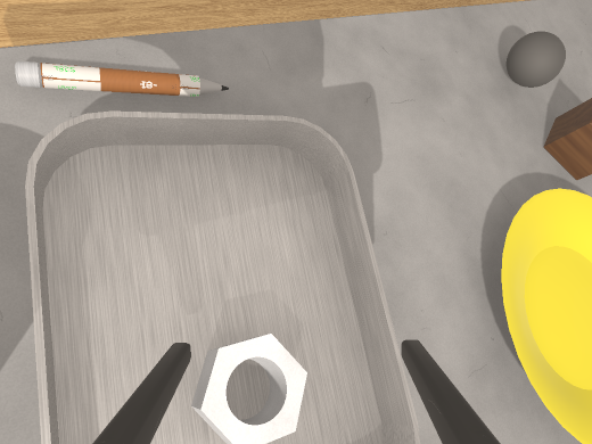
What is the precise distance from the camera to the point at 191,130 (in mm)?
195

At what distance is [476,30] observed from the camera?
1.111ft

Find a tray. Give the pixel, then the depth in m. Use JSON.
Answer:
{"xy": [210, 278], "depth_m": 0.192}

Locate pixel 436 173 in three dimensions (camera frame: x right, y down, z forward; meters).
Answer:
(0.090, -0.031, 0.273)

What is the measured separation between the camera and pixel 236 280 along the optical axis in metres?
0.197

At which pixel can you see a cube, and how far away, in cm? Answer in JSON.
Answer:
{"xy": [590, 138], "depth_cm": 30.0}

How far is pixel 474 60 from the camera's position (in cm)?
32.5

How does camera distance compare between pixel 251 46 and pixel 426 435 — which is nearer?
pixel 426 435

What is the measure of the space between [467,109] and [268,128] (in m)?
0.170

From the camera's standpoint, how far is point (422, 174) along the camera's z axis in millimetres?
268

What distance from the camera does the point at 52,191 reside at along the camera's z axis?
7.02 inches

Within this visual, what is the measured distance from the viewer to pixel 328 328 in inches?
8.16

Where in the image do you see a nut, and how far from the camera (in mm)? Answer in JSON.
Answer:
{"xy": [276, 405], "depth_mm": 174}

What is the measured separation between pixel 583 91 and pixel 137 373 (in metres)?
0.417

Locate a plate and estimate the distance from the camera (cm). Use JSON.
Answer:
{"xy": [589, 321], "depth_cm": 28.1}

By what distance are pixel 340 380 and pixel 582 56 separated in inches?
15.22

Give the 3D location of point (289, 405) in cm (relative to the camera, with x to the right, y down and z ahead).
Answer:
(-0.2, 7.3, 16.9)

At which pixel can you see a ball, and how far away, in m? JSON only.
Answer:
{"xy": [535, 59], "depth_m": 0.306}

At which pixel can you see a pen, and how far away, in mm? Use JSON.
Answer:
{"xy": [112, 80], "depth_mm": 196}

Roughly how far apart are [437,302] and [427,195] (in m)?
0.066

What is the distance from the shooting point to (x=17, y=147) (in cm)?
18.1
